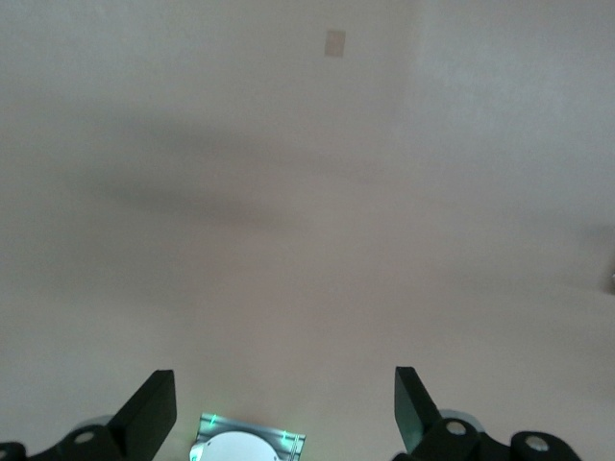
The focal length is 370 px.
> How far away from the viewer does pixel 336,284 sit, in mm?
565 millimeters, roughly.
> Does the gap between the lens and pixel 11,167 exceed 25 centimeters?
Yes
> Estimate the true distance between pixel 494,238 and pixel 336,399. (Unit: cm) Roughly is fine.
37 centimeters or so.
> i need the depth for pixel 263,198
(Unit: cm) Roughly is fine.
53 centimeters or so.
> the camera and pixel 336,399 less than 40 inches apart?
Yes
